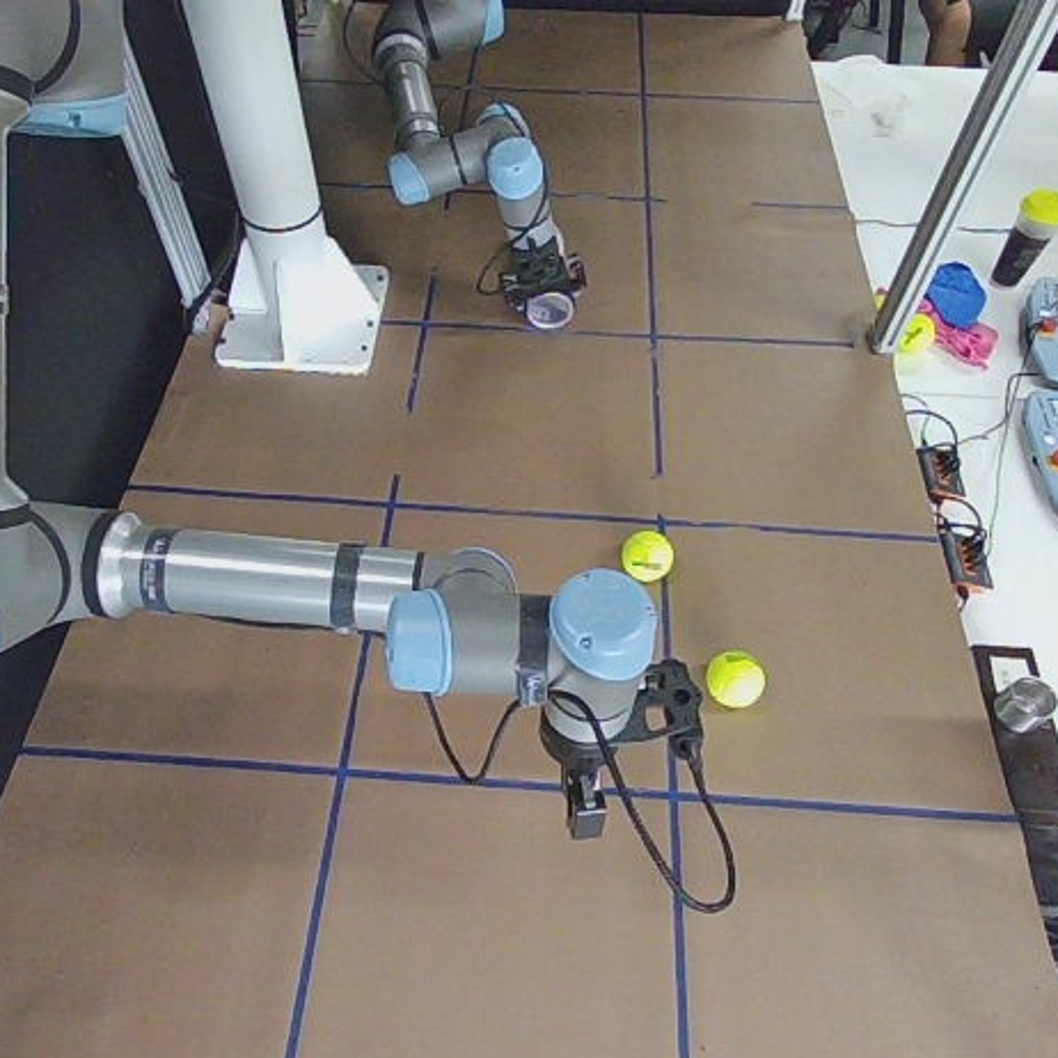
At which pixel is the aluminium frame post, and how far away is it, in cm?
(960, 186), 117.8 cm
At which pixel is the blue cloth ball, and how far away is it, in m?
(956, 291), 1.670 m
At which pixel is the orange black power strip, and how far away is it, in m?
(940, 466), 1.382 m
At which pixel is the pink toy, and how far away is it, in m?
(974, 344), 1.571 m
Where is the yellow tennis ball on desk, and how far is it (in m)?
(921, 333), 1.548 m
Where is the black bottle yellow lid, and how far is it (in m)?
(1043, 211), 1.561 m
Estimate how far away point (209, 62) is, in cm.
107.7
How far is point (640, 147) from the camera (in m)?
1.797
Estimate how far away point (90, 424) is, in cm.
133.1
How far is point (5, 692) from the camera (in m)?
1.166
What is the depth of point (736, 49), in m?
2.062
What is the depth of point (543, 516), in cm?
124.0
